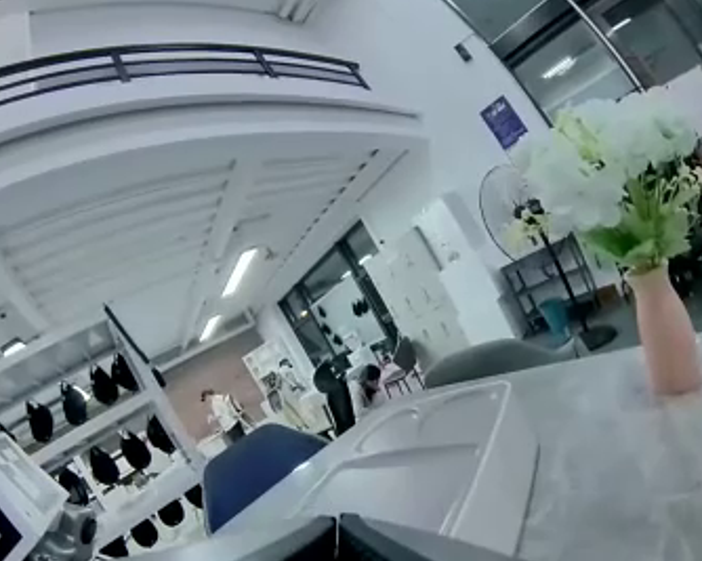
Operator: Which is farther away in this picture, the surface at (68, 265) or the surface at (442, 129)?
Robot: The surface at (442, 129).
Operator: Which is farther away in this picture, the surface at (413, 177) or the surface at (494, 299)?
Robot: The surface at (413, 177).
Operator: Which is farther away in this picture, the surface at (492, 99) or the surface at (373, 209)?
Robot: The surface at (373, 209).
